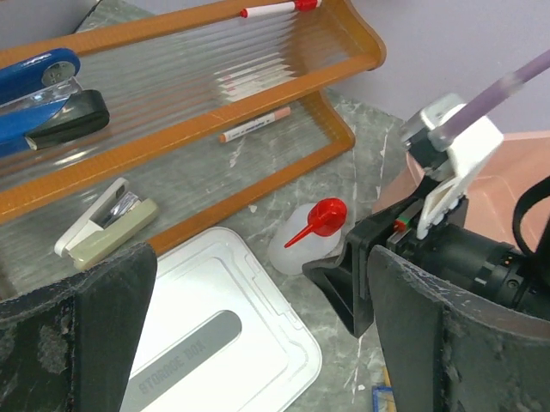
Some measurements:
Looking at this photo, what's the depth of the spot at [209, 21] (inches)?
Approx. 15.8 inches

Looking at this photo, what's the depth of the spot at [320, 156] (inches)?
Approx. 21.4 inches

Looking at this photo, what's the depth of the spot at [502, 245] (inches)?
Approx. 8.9 inches

Looking at this photo, what's the depth of the spot at [359, 215] (inches)?
Approx. 21.4 inches

Looking at this photo, what's the depth of the spot at [450, 327] (inches)?
Approx. 3.1 inches

Looking at this photo, what's the depth of the spot at [221, 370] (inches)?
Approx. 15.4 inches

How far does the spot at [59, 267] lie from the point of view of this shot (inches)?
Approx. 15.6 inches

Distance of the spot at [59, 267] relative to the spot at [320, 156] (inches)?
Approx. 14.1 inches

